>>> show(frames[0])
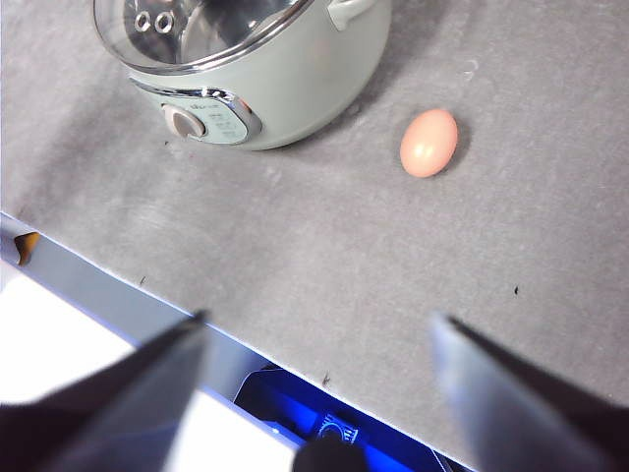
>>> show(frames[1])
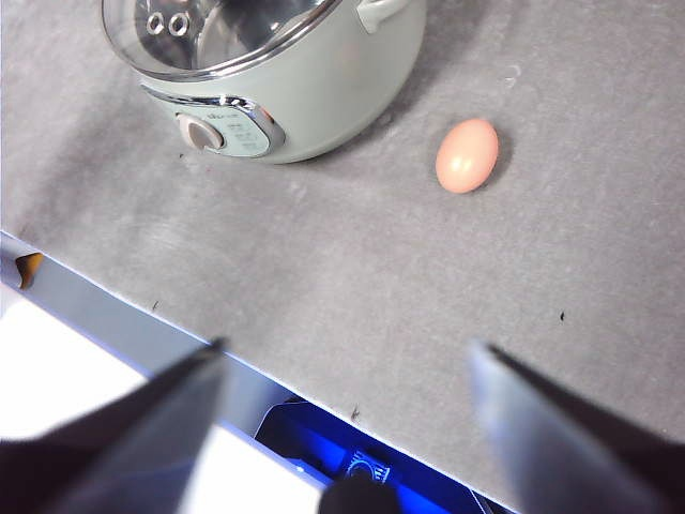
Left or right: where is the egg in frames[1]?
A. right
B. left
A. right

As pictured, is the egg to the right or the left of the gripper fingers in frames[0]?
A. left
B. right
B. right

